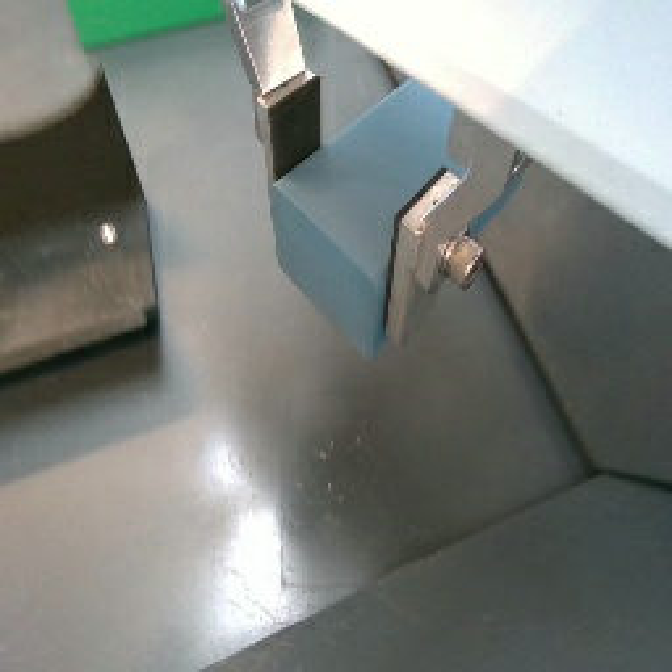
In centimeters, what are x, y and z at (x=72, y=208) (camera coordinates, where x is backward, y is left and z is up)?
(-26.1, 16.5, 6.2)

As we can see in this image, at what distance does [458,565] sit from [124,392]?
0.183m

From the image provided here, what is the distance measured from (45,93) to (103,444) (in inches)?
9.81

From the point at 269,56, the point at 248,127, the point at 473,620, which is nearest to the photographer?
the point at 269,56

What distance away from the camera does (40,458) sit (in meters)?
0.208

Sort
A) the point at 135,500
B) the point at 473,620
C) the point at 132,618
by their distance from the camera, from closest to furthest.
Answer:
the point at 473,620 < the point at 132,618 < the point at 135,500

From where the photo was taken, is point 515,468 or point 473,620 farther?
point 515,468

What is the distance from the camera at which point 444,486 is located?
0.691 feet

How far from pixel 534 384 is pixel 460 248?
0.535 feet

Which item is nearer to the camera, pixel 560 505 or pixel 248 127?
pixel 560 505

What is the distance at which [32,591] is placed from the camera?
18.4 centimetres

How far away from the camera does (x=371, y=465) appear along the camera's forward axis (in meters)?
0.214

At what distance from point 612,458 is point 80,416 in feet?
0.905

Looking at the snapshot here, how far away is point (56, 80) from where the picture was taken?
0.336 metres

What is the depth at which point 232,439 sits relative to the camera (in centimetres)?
21.6

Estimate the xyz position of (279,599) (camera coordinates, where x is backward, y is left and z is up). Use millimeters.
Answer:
(-187, 22, -91)

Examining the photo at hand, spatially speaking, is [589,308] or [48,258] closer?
[589,308]

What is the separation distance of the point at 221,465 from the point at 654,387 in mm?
213

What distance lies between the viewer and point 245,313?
0.249 metres

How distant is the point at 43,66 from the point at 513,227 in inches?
15.17

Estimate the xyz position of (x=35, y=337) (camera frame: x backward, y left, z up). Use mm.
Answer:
(-229, 165, -1)

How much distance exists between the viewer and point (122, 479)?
0.206 meters

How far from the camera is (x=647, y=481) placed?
192mm
